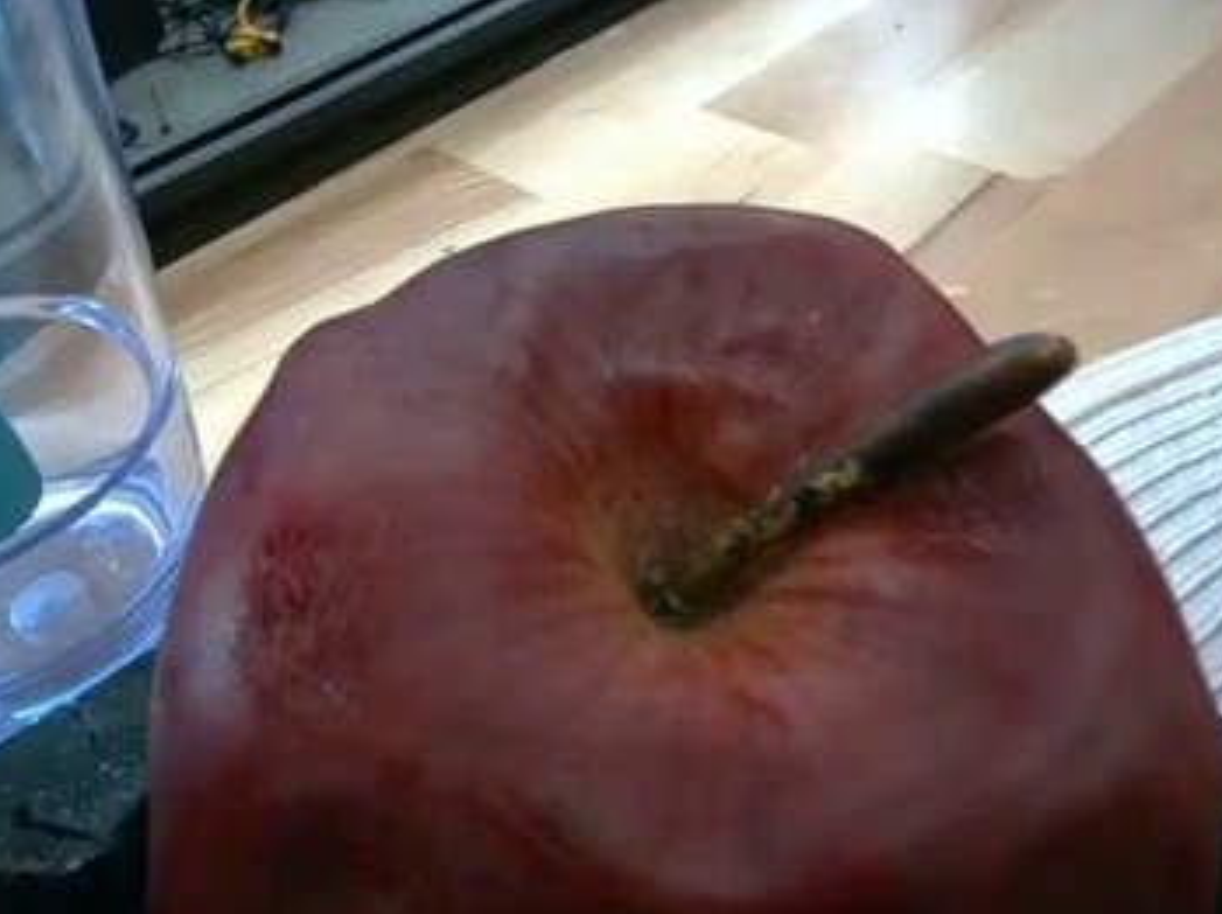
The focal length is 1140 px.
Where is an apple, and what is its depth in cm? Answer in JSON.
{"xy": [684, 723], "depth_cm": 5.8}
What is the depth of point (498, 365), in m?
0.07
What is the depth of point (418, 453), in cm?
6.6
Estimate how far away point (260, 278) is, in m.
0.26
